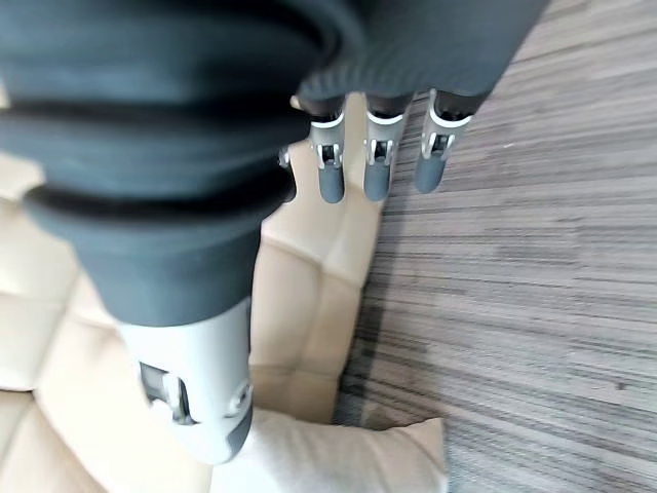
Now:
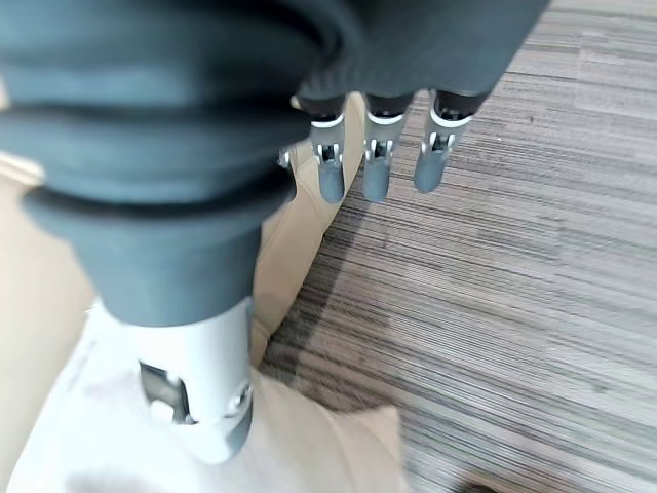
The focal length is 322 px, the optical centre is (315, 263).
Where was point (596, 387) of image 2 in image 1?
[619, 384]
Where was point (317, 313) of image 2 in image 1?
[372, 349]
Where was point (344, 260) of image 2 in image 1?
[385, 300]
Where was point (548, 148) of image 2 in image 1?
[560, 140]
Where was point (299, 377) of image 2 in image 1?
[367, 400]
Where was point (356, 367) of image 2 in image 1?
[407, 389]
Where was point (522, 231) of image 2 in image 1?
[538, 240]
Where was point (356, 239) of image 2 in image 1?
[392, 280]
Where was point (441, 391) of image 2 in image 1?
[476, 402]
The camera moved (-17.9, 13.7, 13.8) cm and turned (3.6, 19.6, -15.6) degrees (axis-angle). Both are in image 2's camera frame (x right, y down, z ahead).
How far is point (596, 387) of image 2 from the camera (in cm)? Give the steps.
In image 1: (619, 384)
Lens distortion: small
With the camera's turn undone = (619, 384) rotated by (-3.6, -19.6, 15.6) degrees = (427, 433)
Shift in x = 427 - 596 = -169 px
Pixels from centre = 427 - 315 = 112 px
Depth = (focal length * move right - pixels from centre * move ahead) / shift = (322 * (-17.9) - 112 * 13.8) / (-169) = (-5763.8 - 1545.6) / (-169) = -7309.4 / (-169) = 43.3 cm
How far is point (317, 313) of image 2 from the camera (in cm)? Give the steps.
In image 1: (372, 349)
Lens distortion: small
With the camera's turn undone = (372, 349) rotated by (-3.6, -19.6, 15.6) degrees = (233, 369)
Shift in x = 233 - 317 = -84 px
Pixels from centre = 233 - 315 = -82 px
Depth = (focal length * move right - pixels from centre * move ahead) / shift = (322 * (-17.9) - (-82) * 13.8) / (-84) = (-5763.8 - (-1131.6)) / (-84) = -4632.2 / (-84) = 55.1 cm
